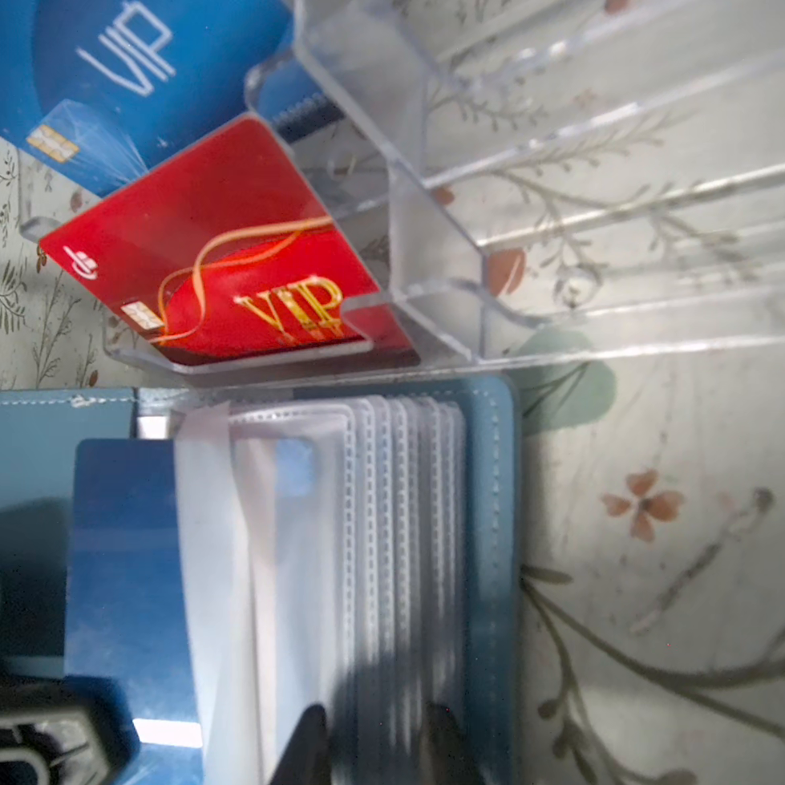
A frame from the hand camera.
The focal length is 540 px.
Input: Suppose the gripper picks items starting from the bottom of the frame and working up. Which of the blue credit card at (124, 575) or the red VIP card at (221, 252) does it pick first?
Output: the blue credit card
Input: To close the horizontal gap between the blue credit card at (124, 575) and the gripper by moving only the gripper, should it be shifted left or right?
Output: left
Input: Judging by the camera image, is 'the gripper is not to the right of the blue credit card at (124, 575)' false or true?
Output: false
